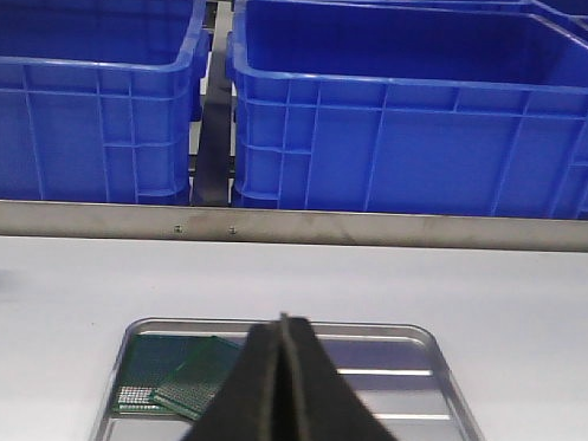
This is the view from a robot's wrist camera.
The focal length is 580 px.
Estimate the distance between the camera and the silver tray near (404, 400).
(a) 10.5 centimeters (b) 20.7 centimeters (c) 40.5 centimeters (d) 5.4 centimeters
c

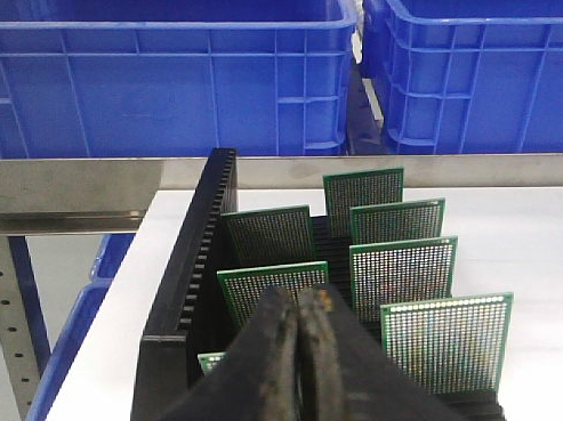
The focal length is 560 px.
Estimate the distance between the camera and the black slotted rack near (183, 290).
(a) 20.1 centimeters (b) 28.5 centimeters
b

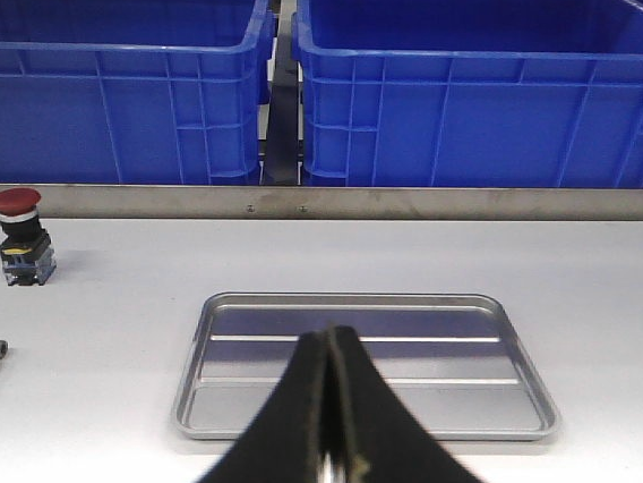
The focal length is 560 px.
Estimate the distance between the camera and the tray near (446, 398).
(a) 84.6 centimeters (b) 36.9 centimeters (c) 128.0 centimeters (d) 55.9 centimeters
b

